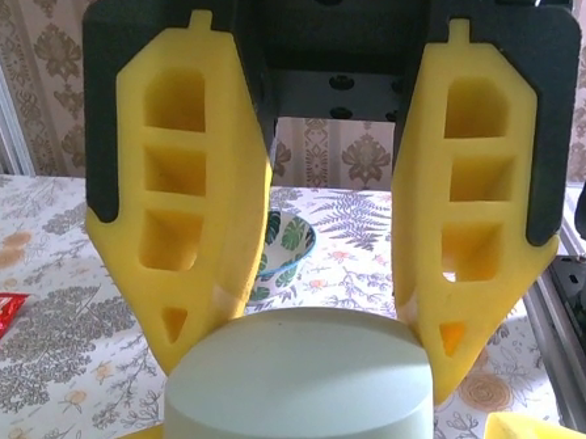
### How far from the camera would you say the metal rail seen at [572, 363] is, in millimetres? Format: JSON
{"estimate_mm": 383}

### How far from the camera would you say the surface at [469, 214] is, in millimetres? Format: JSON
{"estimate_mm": 85}

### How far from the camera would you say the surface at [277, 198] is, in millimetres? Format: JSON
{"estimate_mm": 668}

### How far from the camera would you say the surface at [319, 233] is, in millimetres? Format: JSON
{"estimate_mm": 583}

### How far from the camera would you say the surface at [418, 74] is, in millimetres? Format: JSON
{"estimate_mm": 90}

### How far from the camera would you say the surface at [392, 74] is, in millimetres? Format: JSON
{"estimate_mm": 125}

